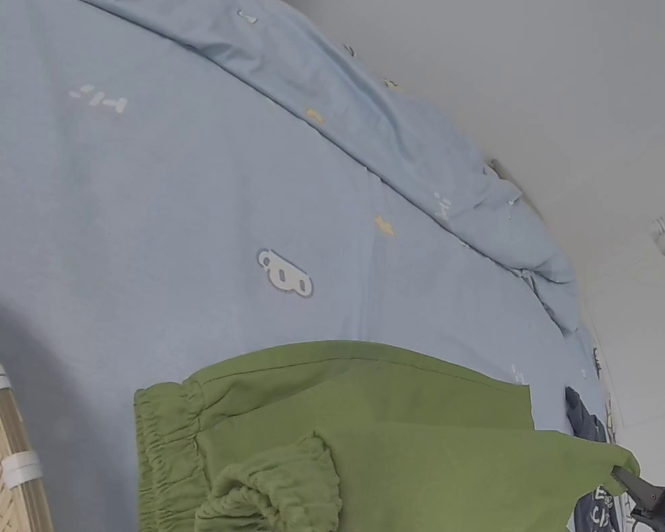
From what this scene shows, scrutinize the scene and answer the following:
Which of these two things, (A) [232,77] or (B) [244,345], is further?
(A) [232,77]

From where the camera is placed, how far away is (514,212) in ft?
2.39

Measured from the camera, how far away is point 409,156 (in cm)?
55.6

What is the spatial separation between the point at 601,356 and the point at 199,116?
129.5 cm

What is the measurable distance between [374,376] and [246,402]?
0.12 m

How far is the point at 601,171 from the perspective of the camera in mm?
1421

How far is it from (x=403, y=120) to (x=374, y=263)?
300 mm

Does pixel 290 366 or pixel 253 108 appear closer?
pixel 290 366

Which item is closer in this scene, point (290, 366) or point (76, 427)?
point (76, 427)

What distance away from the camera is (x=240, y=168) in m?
0.32

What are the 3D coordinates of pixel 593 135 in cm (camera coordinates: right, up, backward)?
(113.6, 64.1, -136.2)

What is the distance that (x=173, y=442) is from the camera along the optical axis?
13.8 cm

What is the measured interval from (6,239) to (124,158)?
0.11 meters

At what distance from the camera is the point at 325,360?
22.9 cm

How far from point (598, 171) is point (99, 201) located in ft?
6.26

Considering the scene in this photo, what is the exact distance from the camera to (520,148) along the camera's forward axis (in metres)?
1.48

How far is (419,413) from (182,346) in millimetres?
207

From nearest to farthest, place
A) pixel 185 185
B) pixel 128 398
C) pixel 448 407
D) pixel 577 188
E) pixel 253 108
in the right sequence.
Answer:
pixel 128 398
pixel 185 185
pixel 448 407
pixel 253 108
pixel 577 188

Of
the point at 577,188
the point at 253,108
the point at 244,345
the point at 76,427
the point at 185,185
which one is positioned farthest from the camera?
the point at 577,188

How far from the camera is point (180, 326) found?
196 mm

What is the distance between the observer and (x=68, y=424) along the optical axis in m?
0.13

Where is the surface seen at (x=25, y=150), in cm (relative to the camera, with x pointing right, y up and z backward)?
(-20.7, 9.5, -19.4)

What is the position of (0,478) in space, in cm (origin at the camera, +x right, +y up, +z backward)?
(-10.1, -5.6, -6.3)
